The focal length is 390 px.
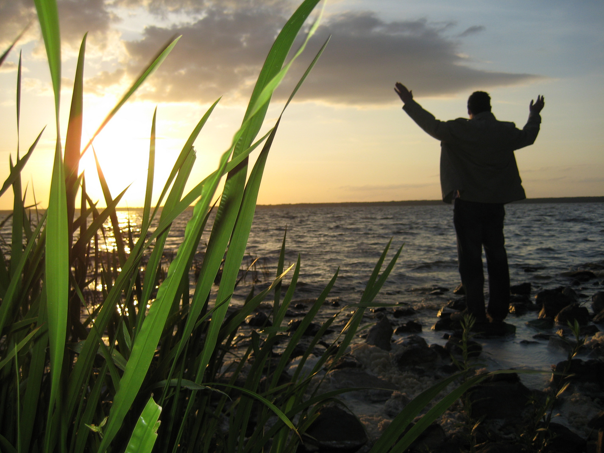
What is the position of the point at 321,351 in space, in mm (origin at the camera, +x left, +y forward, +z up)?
(-169, 3475, -1109)

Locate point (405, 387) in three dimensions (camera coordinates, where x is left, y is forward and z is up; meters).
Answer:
(-0.71, 2.67, -1.10)

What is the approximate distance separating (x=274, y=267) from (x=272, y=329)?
27.4ft

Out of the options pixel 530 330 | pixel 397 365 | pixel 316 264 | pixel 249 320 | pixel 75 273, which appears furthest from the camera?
pixel 316 264

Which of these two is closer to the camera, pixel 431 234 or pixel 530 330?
pixel 530 330

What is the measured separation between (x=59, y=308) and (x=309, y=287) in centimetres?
695

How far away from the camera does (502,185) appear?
3.68 m

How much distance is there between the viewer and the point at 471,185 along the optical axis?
3.70 metres

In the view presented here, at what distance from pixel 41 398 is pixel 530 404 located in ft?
7.73

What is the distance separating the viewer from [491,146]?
3630mm

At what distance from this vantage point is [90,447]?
27.3 inches

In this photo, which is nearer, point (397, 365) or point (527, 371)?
point (527, 371)

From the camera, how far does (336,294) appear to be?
21.2 ft

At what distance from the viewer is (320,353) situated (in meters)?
3.42

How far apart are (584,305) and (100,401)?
603cm

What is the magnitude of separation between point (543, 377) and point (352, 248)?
10215 mm

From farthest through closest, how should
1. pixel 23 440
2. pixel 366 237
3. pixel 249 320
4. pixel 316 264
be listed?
pixel 366 237 > pixel 316 264 > pixel 249 320 > pixel 23 440

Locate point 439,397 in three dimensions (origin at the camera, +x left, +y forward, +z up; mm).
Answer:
(-821, 2337, -1024)

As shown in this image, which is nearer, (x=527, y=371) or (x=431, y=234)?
(x=527, y=371)

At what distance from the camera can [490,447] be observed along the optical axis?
1555mm

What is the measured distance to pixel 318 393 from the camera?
2405mm

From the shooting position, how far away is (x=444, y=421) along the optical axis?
201 centimetres

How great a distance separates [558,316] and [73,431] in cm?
496
